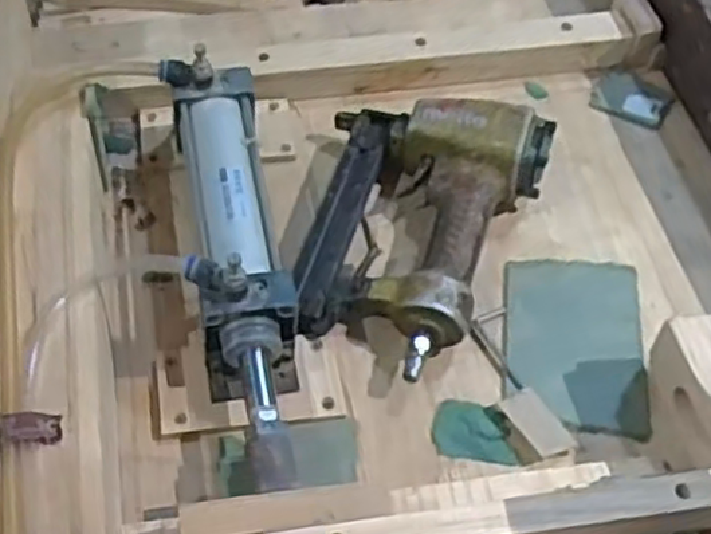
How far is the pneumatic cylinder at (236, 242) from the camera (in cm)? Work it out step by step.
Edge pixels: (196, 44), (289, 490)
Actual span ~ 30.4 cm
Span in pixels = sqrt((289 - 196)**2 + (490 - 44)**2) = 456 px
Focal length ~ 910 px
Depth = focal length * actual span / span in pixels = 910 * 30.4 / 456 = 60.7 cm
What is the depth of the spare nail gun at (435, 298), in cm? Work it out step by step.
Edge pixels: (472, 99), (408, 381)
Actual span ~ 20.6 cm
Span in pixels = sqrt((472 - 408)**2 + (381 - 99)**2) = 289 px
Depth = focal length * actual span / span in pixels = 910 * 20.6 / 289 = 64.9 cm
